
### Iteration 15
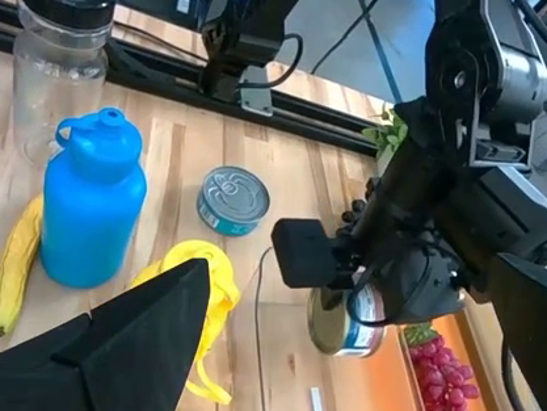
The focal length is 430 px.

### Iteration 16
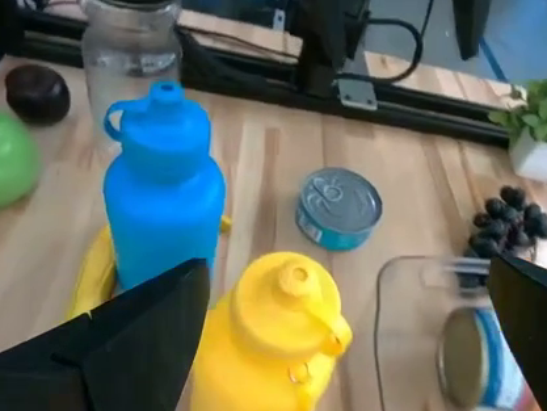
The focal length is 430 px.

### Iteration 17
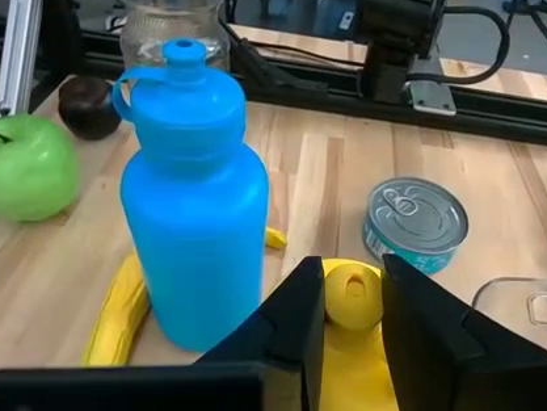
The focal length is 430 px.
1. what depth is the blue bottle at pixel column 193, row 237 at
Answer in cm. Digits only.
20.0
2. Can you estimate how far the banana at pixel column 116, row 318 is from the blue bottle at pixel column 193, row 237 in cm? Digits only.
10.6
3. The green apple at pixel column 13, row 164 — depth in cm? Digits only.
31.3
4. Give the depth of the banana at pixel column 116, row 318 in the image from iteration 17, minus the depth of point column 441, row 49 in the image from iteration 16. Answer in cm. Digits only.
-242.2
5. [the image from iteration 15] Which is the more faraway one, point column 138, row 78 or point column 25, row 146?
point column 138, row 78
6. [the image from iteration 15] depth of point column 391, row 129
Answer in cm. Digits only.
66.1
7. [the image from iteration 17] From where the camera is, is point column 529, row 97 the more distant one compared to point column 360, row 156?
Yes.
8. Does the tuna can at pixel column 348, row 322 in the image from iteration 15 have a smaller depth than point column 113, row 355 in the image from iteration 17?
No.
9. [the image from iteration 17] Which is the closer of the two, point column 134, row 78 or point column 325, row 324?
point column 325, row 324
